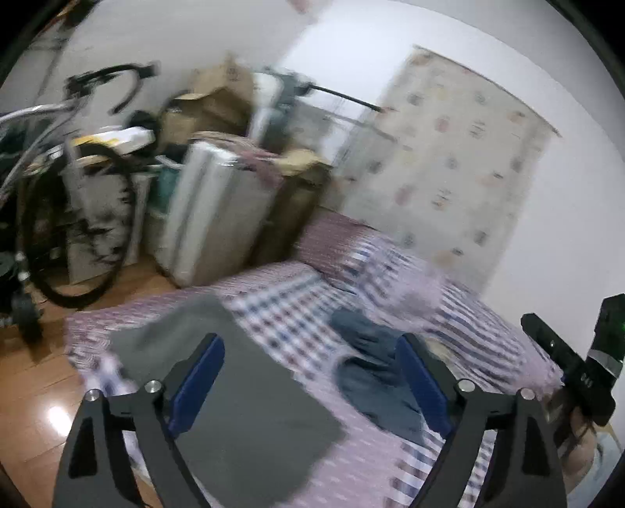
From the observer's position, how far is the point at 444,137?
118.5cm

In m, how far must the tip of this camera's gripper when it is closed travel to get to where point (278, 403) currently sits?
0.30

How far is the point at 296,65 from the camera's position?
4.837 feet

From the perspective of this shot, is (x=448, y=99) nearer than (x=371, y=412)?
No

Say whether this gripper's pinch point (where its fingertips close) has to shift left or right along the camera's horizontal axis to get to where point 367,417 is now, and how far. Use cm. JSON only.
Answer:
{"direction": "right", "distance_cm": 12.1}

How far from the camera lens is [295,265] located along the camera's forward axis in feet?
3.04

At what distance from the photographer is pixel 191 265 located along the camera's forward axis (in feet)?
3.47

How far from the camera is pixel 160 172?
1046 mm

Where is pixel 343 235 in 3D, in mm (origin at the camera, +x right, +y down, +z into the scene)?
(169, -166, 1093)

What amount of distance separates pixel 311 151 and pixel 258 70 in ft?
2.31

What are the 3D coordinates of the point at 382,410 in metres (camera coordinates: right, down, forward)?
(0.164, 0.304, 0.446)

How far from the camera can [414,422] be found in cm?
45.1

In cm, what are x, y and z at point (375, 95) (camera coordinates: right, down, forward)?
(47.7, -122.7, 130.0)

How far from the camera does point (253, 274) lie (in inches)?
28.37

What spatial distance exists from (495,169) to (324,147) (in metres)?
1.16

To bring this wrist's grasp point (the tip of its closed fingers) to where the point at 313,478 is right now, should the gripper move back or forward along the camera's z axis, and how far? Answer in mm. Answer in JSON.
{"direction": "forward", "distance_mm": 126}

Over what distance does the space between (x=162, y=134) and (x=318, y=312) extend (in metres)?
1.31

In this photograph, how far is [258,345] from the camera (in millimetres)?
457

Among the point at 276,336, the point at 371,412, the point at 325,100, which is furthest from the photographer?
the point at 325,100

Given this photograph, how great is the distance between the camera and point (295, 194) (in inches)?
50.90

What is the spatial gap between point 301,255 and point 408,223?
29.61 inches

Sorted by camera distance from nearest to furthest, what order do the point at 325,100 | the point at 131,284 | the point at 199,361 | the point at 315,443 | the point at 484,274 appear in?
the point at 199,361 < the point at 315,443 < the point at 131,284 < the point at 484,274 < the point at 325,100

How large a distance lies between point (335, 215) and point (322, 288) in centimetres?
64.3

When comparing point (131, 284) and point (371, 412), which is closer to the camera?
point (371, 412)

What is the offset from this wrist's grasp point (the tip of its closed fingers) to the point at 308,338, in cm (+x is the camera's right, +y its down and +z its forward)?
(0.3, 13.2, 44.9)

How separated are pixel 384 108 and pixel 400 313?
1337 mm

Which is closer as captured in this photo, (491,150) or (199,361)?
(199,361)
